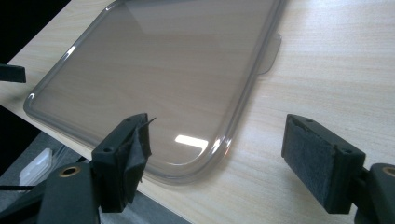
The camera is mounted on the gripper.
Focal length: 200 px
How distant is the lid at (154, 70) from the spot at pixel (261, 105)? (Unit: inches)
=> 5.5 inches.
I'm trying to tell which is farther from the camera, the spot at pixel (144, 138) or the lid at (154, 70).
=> The lid at (154, 70).
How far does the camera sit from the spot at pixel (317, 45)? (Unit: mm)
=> 177 millimeters.
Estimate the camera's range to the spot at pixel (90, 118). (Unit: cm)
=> 25.3 centimeters.
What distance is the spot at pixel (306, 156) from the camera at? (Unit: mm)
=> 84 millimeters.
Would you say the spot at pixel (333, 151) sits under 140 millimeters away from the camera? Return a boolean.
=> True
